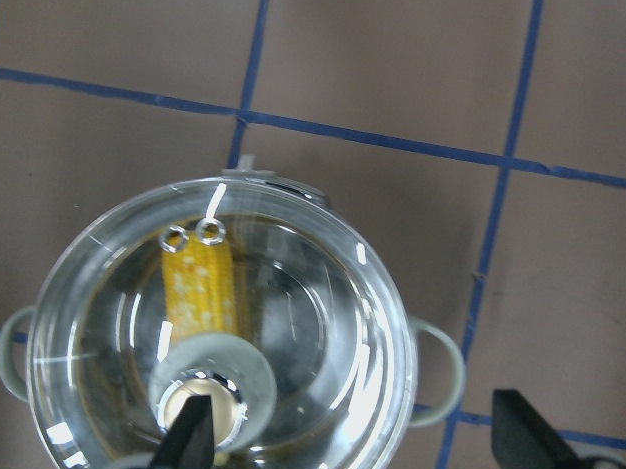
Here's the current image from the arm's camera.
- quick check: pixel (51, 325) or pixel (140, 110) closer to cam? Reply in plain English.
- In the depth comparison of pixel (51, 325) and pixel (140, 110), the closer one is pixel (51, 325).
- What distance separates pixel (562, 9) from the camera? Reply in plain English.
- Measured from the camera, pixel (562, 9) is 41.4 cm away.
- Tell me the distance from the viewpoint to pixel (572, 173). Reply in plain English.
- In camera coordinates, pixel (572, 173) has a depth of 42.0 cm.
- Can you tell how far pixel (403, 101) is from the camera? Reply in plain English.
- Pixel (403, 101) lies at roughly 42.0 cm from the camera.
